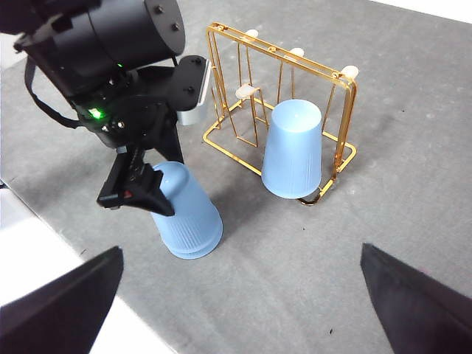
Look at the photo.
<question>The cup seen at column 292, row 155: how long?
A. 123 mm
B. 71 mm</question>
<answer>A. 123 mm</answer>
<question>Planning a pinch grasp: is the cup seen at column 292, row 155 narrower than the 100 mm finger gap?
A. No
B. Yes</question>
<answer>B. Yes</answer>
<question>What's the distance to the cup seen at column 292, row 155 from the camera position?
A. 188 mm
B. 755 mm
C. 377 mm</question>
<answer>C. 377 mm</answer>
